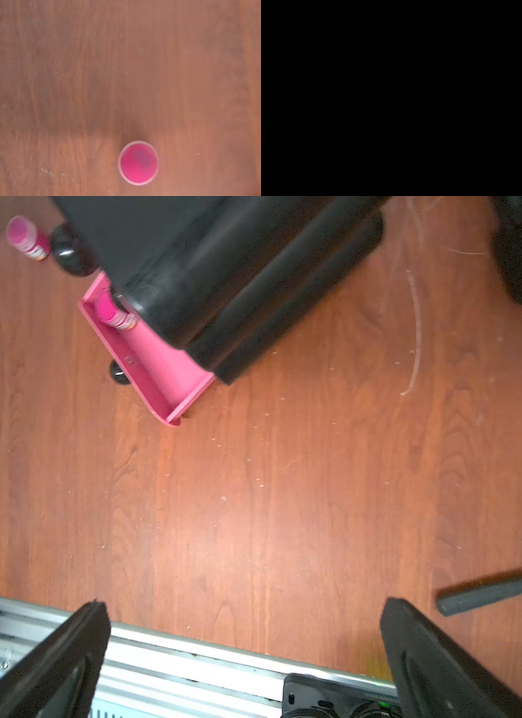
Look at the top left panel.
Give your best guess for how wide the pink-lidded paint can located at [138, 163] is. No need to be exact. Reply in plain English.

roughly 4 cm

